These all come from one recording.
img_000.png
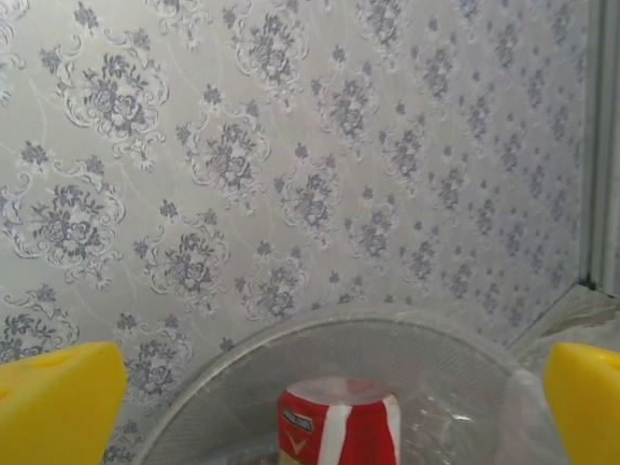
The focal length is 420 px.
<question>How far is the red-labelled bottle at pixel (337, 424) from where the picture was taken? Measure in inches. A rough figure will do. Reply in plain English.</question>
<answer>The depth is 9 inches.</answer>
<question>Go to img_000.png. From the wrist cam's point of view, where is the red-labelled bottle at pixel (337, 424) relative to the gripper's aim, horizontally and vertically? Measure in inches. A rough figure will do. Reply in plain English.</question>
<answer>It needs 0 inches right and 6 inches down.</answer>
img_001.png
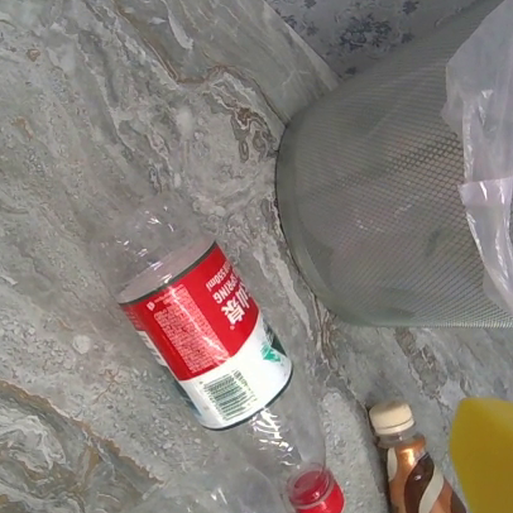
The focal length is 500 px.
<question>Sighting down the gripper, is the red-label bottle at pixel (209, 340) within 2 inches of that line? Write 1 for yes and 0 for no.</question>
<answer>0</answer>
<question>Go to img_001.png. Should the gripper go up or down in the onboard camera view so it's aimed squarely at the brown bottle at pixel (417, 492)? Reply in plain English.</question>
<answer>It has to go down to point at the brown bottle at pixel (417, 492).</answer>
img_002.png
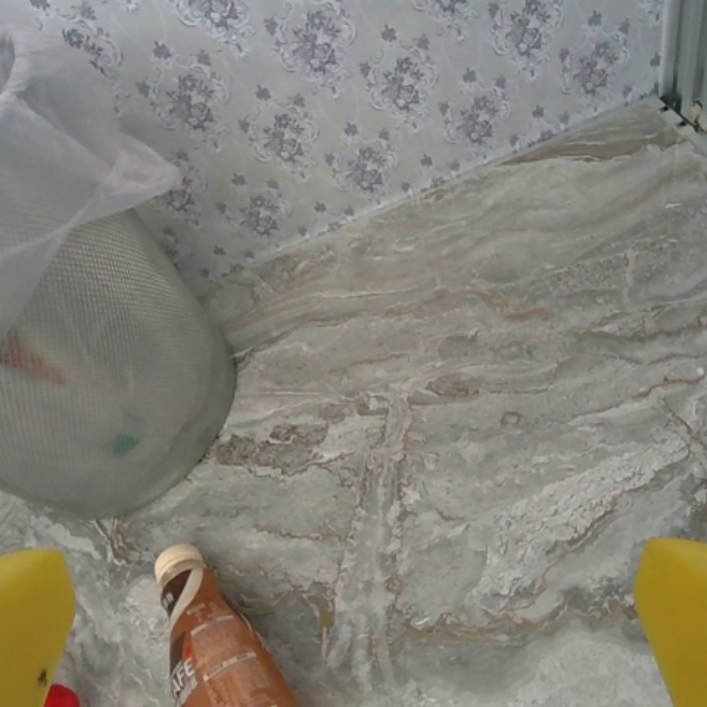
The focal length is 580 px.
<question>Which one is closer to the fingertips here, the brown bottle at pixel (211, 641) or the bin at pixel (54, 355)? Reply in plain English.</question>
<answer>Closer one's the brown bottle.</answer>
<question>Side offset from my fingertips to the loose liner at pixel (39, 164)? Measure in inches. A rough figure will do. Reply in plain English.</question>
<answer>My estimate is 6 inches left.</answer>
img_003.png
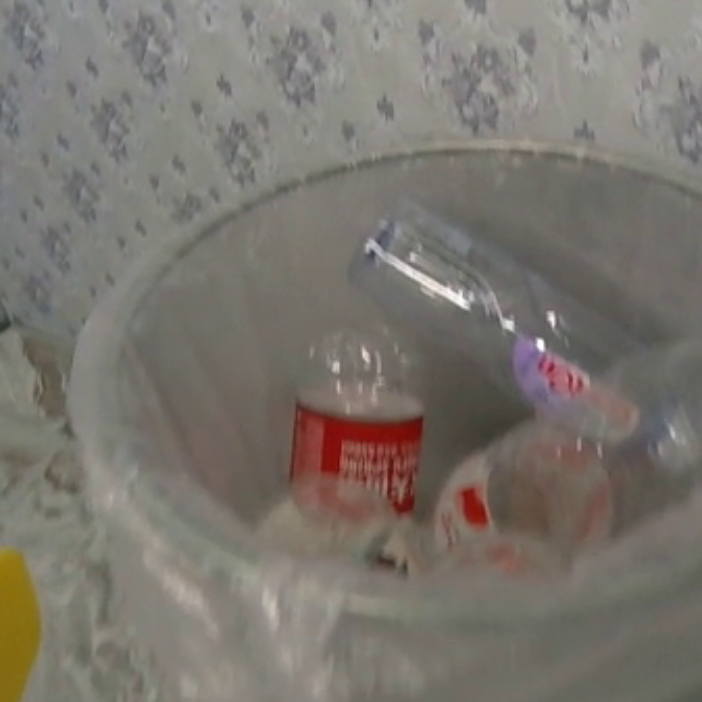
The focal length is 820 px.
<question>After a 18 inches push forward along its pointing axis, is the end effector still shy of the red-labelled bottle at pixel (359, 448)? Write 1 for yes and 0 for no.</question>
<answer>0</answer>
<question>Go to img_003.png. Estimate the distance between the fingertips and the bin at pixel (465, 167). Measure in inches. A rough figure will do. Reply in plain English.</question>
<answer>Estimated at 13 inches.</answer>
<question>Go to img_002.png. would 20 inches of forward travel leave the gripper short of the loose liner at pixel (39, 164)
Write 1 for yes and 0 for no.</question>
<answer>0</answer>
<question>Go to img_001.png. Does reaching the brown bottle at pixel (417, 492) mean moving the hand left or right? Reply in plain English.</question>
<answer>Right, I think.</answer>
